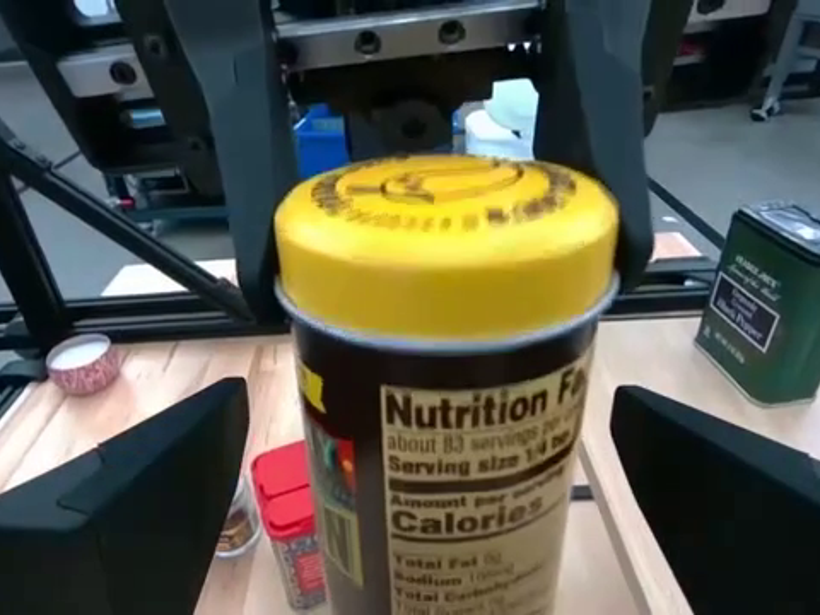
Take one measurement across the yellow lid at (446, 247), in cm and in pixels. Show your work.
True size ≈ 4.3 cm
Edge pixels: (277, 247), (614, 247)
Size in the image = 614 − 277 = 337 px
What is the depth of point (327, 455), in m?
0.082
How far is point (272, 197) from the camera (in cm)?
8.8
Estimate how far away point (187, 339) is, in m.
0.609
